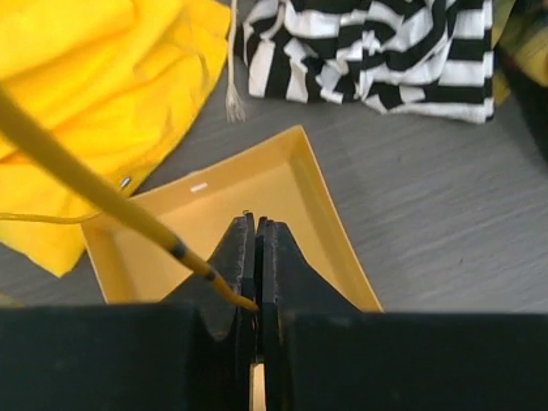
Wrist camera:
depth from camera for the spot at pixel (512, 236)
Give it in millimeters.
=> Around 419 millimeters.
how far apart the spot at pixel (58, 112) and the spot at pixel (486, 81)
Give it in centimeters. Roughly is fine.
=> Around 33 centimeters.
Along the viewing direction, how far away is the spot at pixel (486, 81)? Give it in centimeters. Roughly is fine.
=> Around 39 centimeters.
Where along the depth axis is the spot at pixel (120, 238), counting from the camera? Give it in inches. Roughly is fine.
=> Around 17 inches.
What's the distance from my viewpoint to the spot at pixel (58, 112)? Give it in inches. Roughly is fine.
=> Around 16 inches.
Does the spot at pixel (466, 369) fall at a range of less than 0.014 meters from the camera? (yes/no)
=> No.
